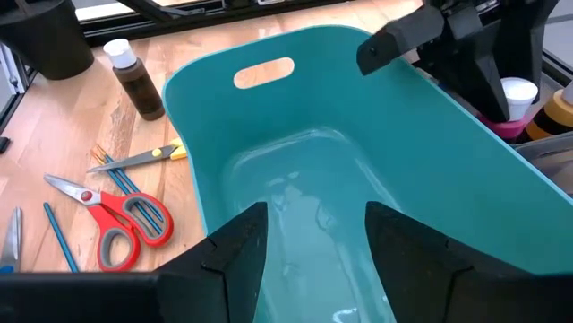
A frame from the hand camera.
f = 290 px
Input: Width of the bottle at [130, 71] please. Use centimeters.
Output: The width of the bottle at [130, 71] is 3 centimeters.
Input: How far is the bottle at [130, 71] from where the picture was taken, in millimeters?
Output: From the viewpoint of this photo, the bottle at [130, 71] is 332 millimeters away.
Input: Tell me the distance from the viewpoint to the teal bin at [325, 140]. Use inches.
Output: The depth of the teal bin at [325, 140] is 13 inches.
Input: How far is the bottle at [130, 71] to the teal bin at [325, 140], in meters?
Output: The bottle at [130, 71] and the teal bin at [325, 140] are 0.24 meters apart.
